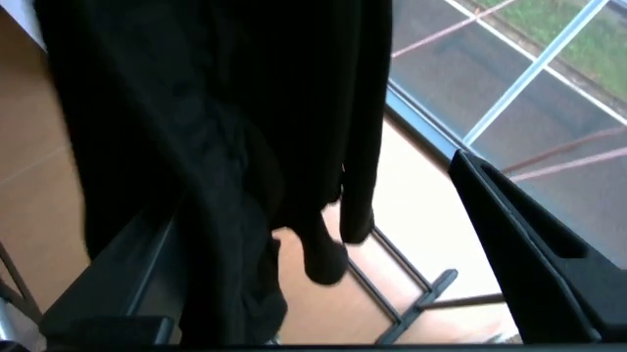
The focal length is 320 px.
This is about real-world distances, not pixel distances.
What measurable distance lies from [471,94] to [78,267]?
1500 millimetres

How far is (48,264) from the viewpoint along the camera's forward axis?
111.7cm

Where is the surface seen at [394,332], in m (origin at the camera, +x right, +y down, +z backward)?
(0.274, 0.524, -1.054)

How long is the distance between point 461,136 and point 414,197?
29.8cm

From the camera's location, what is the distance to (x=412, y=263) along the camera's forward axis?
1.163 m

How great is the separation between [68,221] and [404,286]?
4.153 feet

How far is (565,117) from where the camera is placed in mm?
905

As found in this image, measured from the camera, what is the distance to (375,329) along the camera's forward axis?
3.577ft

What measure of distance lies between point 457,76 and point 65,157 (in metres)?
1.532

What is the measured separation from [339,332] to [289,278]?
0.252 m

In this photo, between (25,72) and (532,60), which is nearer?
(532,60)

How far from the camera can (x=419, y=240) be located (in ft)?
3.914

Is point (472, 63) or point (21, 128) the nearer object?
point (472, 63)

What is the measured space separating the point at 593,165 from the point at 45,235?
72.59 inches

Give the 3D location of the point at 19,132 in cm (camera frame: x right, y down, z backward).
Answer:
(-122.2, -18.0, -132.0)

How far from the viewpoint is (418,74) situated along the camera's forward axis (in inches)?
48.18

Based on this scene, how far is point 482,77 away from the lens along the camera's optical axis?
40.30 inches

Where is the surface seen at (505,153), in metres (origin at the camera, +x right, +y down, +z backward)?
(0.689, -0.080, -1.131)

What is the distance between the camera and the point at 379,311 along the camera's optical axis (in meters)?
1.109

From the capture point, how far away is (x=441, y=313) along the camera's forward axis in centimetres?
110.1
